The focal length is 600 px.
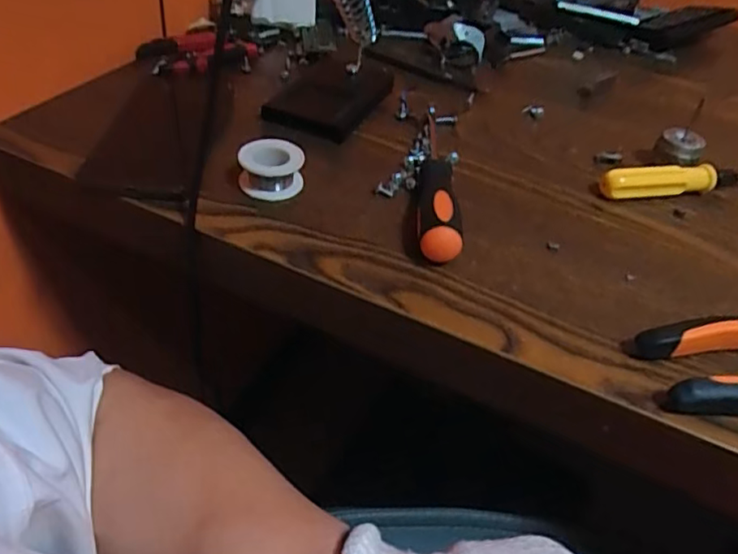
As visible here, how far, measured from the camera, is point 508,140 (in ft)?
1.542

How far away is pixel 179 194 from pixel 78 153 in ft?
0.321

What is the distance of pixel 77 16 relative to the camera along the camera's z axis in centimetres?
29.6

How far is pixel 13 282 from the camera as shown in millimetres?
536

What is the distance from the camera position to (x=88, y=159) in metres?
0.408

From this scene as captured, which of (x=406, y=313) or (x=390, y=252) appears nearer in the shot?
(x=406, y=313)

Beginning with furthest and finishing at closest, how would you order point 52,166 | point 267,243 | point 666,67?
point 666,67, point 52,166, point 267,243

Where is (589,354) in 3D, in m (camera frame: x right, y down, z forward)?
(0.113, 0.040, 0.318)

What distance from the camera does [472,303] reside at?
0.337 meters

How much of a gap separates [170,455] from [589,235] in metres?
0.286

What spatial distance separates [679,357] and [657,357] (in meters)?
0.013

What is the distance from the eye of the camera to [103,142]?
41.4cm

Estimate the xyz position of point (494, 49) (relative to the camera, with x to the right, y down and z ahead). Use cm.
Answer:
(11.7, -21.4, 57.3)

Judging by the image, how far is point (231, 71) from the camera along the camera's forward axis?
1.715 feet

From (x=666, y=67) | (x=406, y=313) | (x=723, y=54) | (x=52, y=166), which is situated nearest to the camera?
(x=406, y=313)

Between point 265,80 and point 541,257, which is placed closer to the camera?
point 541,257

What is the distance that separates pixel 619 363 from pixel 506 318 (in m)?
0.060

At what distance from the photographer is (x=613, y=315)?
344 millimetres

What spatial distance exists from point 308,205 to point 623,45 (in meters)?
0.435

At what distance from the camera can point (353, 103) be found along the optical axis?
48.7 cm

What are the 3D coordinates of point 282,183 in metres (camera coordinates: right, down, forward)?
(-0.057, -0.061, 0.387)

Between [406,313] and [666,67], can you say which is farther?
[666,67]

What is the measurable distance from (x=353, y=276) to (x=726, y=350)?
0.199m
